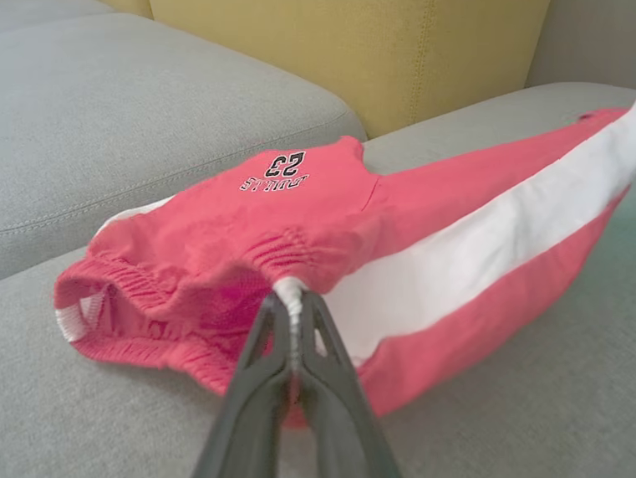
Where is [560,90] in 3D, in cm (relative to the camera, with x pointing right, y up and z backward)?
(32.8, 20.0, -58.2)

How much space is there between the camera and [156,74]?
25.34 inches

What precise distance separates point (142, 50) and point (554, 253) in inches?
32.47

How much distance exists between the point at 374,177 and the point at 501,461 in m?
0.20

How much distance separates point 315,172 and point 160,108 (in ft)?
1.03

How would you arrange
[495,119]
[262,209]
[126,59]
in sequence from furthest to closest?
[126,59], [495,119], [262,209]

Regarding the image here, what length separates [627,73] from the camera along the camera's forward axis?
655 mm

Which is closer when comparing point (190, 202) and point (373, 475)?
point (373, 475)

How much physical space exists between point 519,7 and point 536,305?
614 millimetres

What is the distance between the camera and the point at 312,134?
0.57 m

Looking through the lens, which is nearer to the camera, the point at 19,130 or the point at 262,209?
the point at 262,209

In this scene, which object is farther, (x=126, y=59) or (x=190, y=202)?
(x=126, y=59)

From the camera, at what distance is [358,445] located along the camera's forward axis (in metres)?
0.06

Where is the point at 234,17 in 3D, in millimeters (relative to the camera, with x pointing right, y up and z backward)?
(-181, 477, -898)

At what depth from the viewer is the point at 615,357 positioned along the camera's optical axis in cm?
20.9

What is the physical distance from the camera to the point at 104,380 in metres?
0.20

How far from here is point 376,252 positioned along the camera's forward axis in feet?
0.54

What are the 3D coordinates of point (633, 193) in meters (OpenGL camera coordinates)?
(0.244, 0.035, -0.328)

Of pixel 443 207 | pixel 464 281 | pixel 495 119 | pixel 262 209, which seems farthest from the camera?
pixel 495 119

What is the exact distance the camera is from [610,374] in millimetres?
201

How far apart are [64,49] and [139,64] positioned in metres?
0.27

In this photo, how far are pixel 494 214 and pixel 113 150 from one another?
17.37 inches

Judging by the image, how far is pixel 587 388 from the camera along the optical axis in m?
0.20
